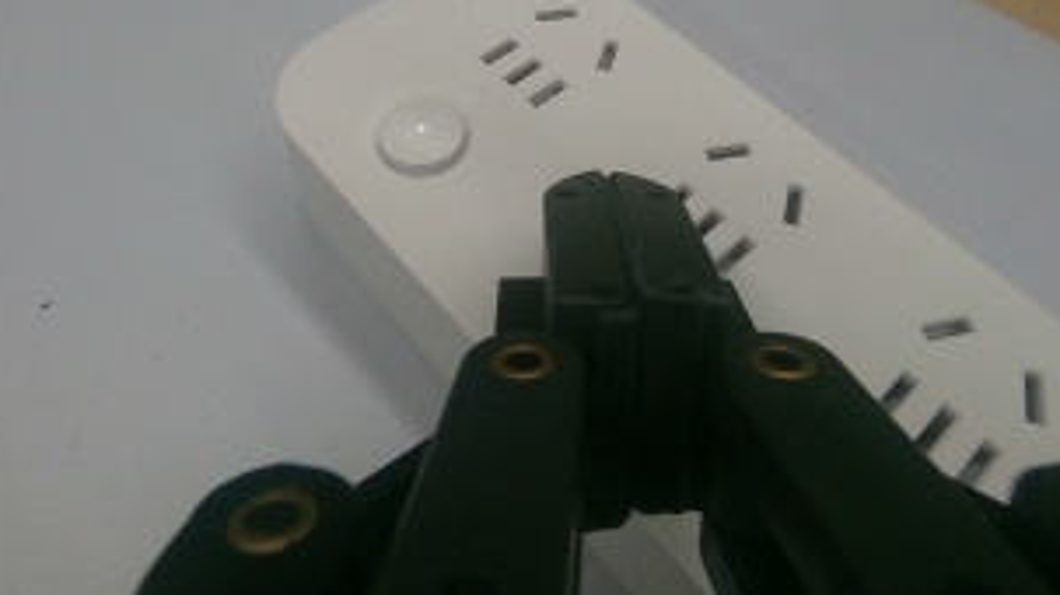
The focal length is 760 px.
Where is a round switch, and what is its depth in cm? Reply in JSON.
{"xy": [418, 134], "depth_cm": 12.7}
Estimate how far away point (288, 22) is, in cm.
18.7
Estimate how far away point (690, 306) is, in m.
0.072
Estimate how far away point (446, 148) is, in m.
0.125
